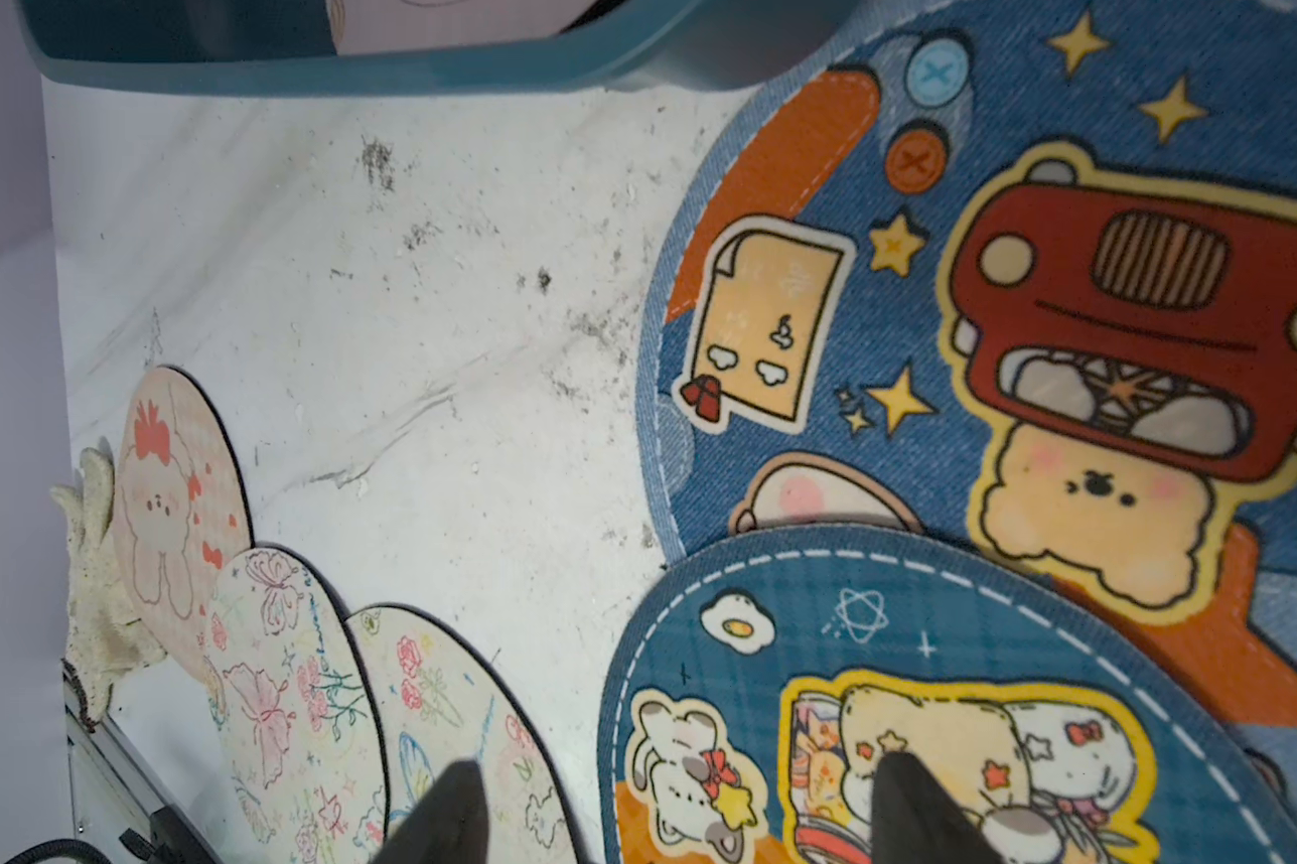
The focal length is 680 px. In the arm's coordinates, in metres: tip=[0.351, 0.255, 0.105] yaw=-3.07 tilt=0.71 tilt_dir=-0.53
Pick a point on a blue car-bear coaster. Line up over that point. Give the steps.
Blue car-bear coaster: pixel (1183, 318)
Where the gripper would land: (884, 610)
Gap right in the image ≈ 0.055 m
Gap up in the image ≈ 0.064 m
Image right, in the arm's axes = (cos(yaw), sin(yaw)) = (cos(-3.07), sin(-3.07)) = (-0.997, -0.072)
Image up, in the arm's axes = (-sin(yaw), cos(yaw)) = (0.072, -0.997)
Move = gap right × image right + gap up × image up = 0.055 × (-0.997, -0.072) + 0.064 × (0.072, -0.997) = (-0.050, -0.068) m
New position = tip + move = (0.351, 0.255) + (-0.050, -0.068) = (0.301, 0.187) m
Distance to move = √((-0.050)² + (-0.068)²) = 0.084 m
Lined up to begin with (within 0.02 m)? 0.084 ≥ 0.02, so no
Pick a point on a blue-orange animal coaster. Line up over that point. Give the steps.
Blue-orange animal coaster: pixel (969, 749)
Where the gripper would land: (884, 610)
Gap right in the image ≈ 0.019 m
Gap up in the image ≈ -0.028 m
Image right, in the arm's axes = (cos(yaw), sin(yaw)) = (cos(-3.07), sin(-3.07)) = (-0.997, -0.072)
Image up, in the arm's axes = (-sin(yaw), cos(yaw)) = (0.072, -0.997)
Move = gap right × image right + gap up × image up = 0.019 × (-0.997, -0.072) + (-0.028) × (0.072, -0.997) = (-0.021, 0.027) m
New position = tip + move = (0.351, 0.255) + (-0.021, 0.027) = (0.330, 0.282) m
Distance to move = √((-0.021)² + 0.027²) = 0.034 m
Lined up to begin with (within 0.02 m)? 0.034 ≥ 0.02, so no
